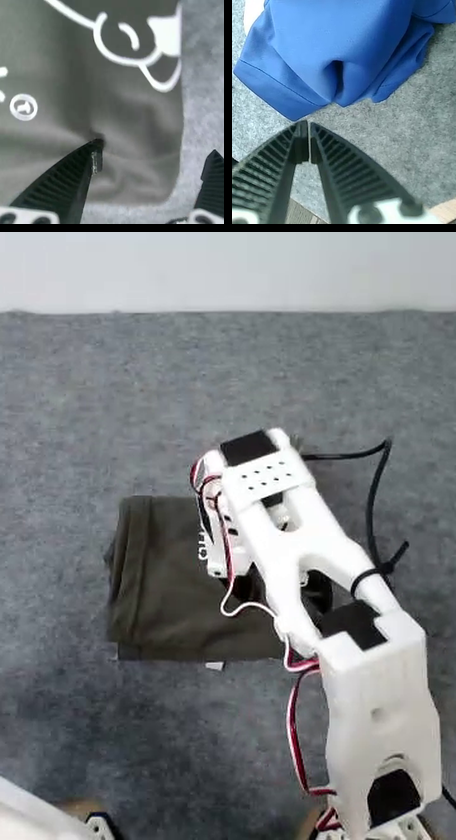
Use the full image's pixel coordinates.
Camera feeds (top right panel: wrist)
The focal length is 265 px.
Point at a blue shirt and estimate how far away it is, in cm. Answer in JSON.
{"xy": [353, 17], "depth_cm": 14.7}
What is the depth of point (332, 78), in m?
0.189
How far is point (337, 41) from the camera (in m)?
0.153
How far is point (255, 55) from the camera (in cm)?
22.6
